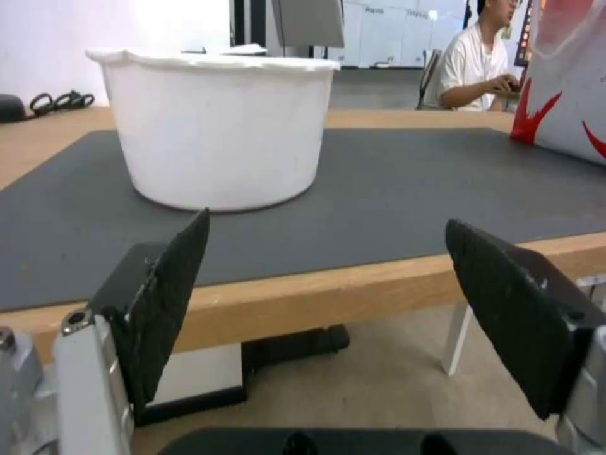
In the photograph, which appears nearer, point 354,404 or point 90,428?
point 90,428

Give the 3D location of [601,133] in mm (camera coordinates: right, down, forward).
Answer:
(427, -101, 432)

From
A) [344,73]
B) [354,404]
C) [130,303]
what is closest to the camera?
[130,303]

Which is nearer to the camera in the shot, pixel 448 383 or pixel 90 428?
pixel 90 428

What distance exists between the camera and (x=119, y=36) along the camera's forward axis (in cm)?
66.5

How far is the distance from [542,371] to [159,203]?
0.27 m

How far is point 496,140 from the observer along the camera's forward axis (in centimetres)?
58.4

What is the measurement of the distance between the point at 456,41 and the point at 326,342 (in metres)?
1.77

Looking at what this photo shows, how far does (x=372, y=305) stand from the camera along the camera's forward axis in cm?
21.0

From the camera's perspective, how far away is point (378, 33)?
2811mm

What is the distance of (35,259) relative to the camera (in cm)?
19.0

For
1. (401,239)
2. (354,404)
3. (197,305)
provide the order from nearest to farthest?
(197,305)
(401,239)
(354,404)

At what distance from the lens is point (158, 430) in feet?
3.19

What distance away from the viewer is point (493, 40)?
2060 mm

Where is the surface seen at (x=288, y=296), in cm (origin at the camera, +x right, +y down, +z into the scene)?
(-0.9, 3.2, 19.0)

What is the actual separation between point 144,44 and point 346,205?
63.4cm

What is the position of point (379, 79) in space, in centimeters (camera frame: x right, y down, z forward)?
(77.3, -112.8, 309.3)

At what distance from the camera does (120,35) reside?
66.5cm

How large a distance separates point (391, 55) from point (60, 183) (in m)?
3.06

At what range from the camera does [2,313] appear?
6.15 inches

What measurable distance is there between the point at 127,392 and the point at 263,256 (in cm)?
13.5

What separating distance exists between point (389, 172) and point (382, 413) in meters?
0.88

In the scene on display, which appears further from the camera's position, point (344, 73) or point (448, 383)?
point (344, 73)
